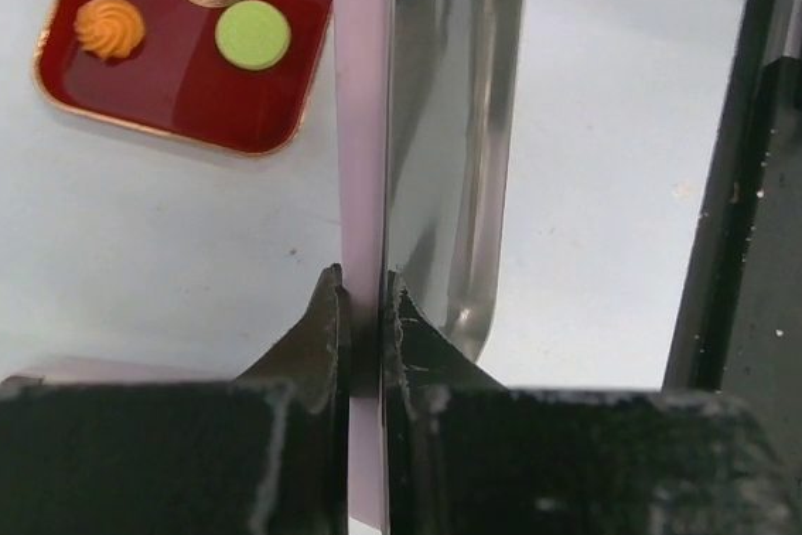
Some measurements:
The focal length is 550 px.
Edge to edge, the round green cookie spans 4.6 cm.
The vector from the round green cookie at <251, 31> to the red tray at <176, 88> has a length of 6.0 cm.
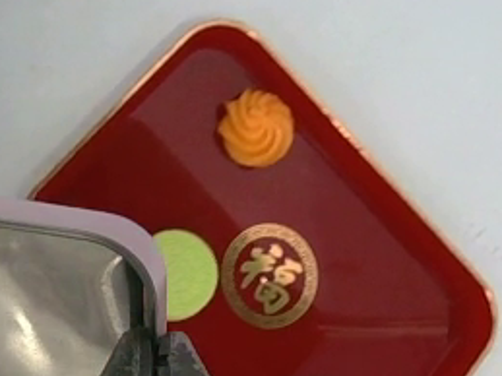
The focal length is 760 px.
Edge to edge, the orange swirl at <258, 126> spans 3.8 cm.
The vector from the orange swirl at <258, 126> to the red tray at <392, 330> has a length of 13.7 cm.
